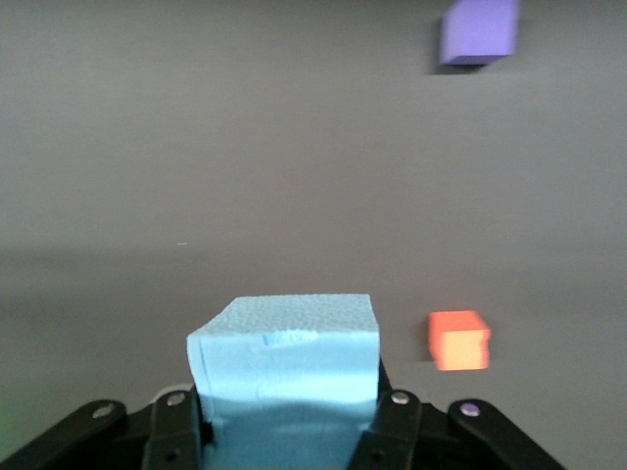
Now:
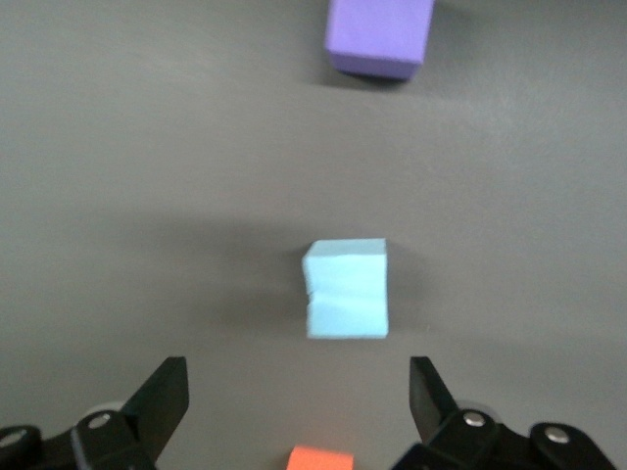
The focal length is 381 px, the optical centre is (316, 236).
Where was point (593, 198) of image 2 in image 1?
[599, 118]
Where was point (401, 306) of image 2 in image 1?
[491, 205]
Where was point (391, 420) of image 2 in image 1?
[492, 281]
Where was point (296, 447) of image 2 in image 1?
[432, 313]
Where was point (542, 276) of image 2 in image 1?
[574, 170]
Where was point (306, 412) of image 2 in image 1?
[437, 287]
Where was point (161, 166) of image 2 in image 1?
[329, 140]
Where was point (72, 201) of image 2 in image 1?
[267, 173]
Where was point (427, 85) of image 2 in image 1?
[495, 65]
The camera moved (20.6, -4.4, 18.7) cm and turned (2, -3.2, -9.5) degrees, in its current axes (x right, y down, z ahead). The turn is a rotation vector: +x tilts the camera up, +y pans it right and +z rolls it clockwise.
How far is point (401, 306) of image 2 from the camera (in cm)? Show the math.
In image 1: (491, 205)
Lens distortion: small
Corrected for the turn = (491, 205) rotated by (-2, 3.2, 9.5) degrees = (519, 249)
Shift in x = 519 - 401 = 118 px
Pixels from centre = 519 - 316 = 203 px
Depth = (focal length · move right - pixels from centre · move ahead) / shift = (381 · 20.6 - 203 · 18.7) / 118 = (7848.6 - 3796.1) / 118 = 4052.5 / 118 = 34.3 cm
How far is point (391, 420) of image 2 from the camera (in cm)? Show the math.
In image 1: (492, 281)
Lens distortion: small
Corrected for the turn = (492, 281) rotated by (-2, 3.2, 9.5) degrees = (508, 327)
Shift in x = 508 - 391 = 117 px
Pixels from centre = 508 - 316 = 192 px
Depth = (focal length · move right - pixels from centre · move ahead) / shift = (381 · 20.6 - 192 · 18.7) / 117 = (7848.6 - 3590.4) / 117 = 4258.2 / 117 = 36.4 cm
